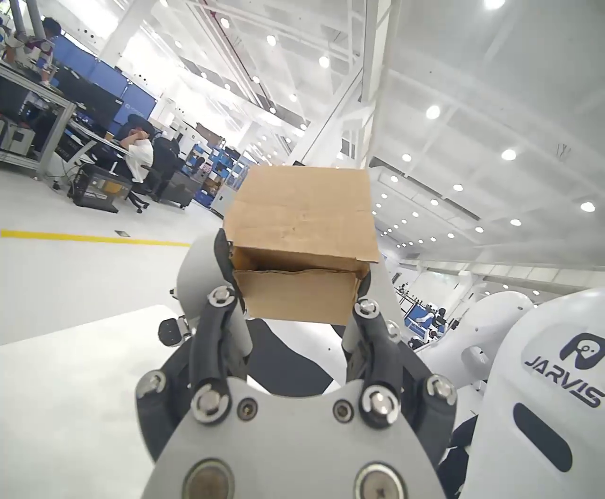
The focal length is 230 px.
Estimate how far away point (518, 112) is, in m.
3.974
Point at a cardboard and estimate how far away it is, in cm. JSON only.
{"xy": [301, 233], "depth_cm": 11.3}
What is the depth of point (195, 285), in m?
0.094
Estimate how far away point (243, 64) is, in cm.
634.3
